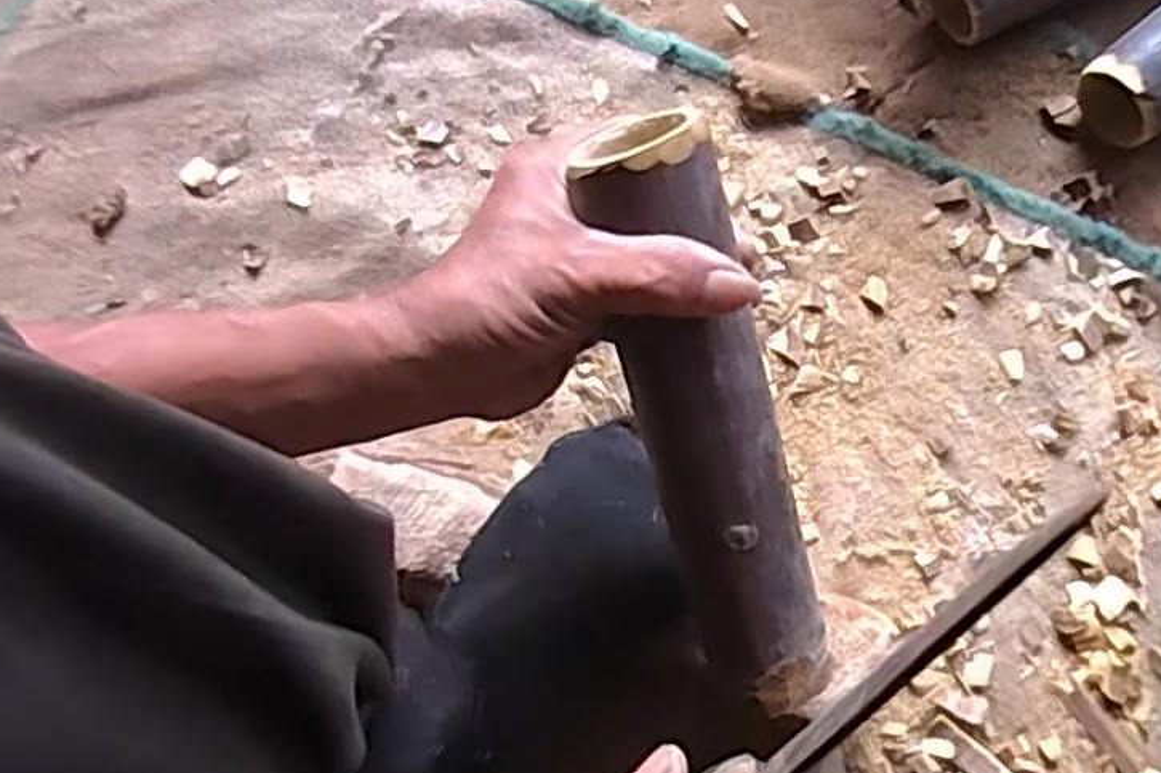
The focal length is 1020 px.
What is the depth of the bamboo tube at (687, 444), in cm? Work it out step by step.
Endpoints: (628, 122), (776, 716)
Physical size ~ 25.6 cm
Apparent size = sqrt((776 - 628)**2 + (716 - 122)**2) = 612 px
Depth = focal length * physical size / apparent size = 1020 * 25.6 / 612 = 42.7 cm
